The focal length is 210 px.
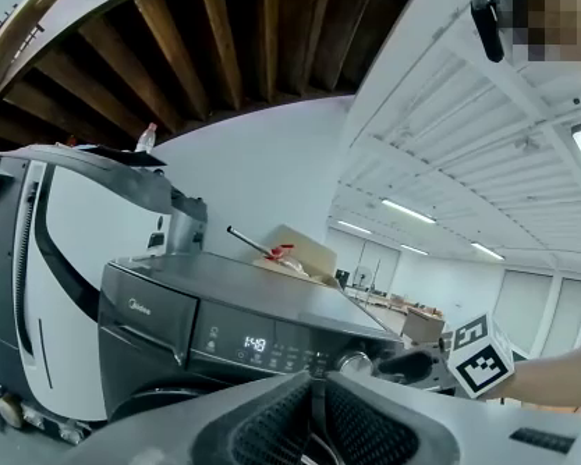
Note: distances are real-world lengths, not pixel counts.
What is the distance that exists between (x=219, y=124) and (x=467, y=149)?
244.4cm

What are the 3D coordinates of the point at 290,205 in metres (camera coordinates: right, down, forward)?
(-0.001, -0.229, 1.785)

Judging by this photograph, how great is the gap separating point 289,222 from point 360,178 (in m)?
2.354

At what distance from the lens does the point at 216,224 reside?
1.698 metres

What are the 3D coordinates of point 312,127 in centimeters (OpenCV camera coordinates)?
(17.8, -91.9, 177.8)

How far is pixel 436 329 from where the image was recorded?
334.5 cm

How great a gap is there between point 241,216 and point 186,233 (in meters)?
0.575

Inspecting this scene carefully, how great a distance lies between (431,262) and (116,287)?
7.230 meters

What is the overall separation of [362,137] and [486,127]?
4.397 ft

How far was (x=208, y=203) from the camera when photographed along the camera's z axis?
1690 mm

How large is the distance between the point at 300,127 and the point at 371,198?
107.48 inches

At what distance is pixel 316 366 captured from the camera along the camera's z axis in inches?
11.89

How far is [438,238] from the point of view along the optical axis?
14.567ft

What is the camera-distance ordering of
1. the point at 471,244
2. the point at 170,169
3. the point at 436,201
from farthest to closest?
the point at 471,244
the point at 436,201
the point at 170,169

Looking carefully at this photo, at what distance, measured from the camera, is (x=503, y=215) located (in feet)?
7.884

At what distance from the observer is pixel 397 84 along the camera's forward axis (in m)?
1.544

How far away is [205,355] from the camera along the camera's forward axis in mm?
296

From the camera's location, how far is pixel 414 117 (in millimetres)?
1816

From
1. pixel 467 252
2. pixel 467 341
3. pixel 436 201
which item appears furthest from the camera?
pixel 467 252

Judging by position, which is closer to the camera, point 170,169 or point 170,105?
point 170,105

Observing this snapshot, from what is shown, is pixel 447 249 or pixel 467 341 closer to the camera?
pixel 467 341

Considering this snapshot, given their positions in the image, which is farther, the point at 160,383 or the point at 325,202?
the point at 325,202

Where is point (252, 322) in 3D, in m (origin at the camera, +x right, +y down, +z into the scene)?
(-0.061, 0.139, 0.309)
